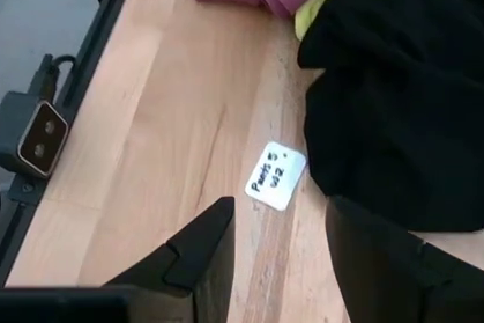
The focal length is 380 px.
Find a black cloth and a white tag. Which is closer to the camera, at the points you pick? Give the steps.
Black cloth: at (438, 98), depth ≈ 22.8 cm
White tag: at (276, 176), depth ≈ 29.4 cm
Depths: 22.8 < 29.4
Answer: black cloth
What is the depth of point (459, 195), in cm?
24.3
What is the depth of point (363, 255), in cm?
8.0
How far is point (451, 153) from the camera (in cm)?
23.6
